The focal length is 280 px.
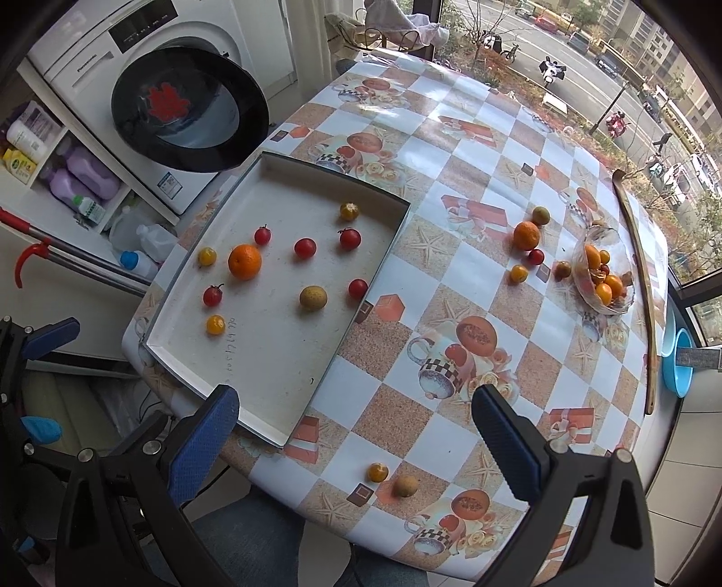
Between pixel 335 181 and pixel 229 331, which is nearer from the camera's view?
pixel 229 331

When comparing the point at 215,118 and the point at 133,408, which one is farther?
the point at 133,408

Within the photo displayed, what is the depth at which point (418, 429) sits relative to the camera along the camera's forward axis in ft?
0.879

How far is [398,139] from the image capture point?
1.133ft

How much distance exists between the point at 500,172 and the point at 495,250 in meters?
0.136

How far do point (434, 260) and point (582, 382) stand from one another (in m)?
0.263

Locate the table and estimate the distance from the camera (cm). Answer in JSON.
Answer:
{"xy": [451, 190], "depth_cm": 32.5}

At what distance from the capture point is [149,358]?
11.32 inches

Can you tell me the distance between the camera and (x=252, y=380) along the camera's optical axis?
0.910 ft

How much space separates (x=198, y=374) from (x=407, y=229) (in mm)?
299

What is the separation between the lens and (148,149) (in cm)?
58.2

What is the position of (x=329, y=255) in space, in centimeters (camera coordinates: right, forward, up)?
(-2.8, 30.6, 5.9)

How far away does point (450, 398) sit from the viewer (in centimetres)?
27.3

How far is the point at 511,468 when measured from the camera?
2.76 inches

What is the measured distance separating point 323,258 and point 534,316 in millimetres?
262

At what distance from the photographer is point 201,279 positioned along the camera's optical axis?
0.998ft

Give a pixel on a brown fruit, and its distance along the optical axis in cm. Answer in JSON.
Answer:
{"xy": [406, 486], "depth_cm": 23.6}

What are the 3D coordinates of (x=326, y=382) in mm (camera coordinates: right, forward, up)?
(-29, 281, -77)

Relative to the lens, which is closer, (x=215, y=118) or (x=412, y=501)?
(x=412, y=501)
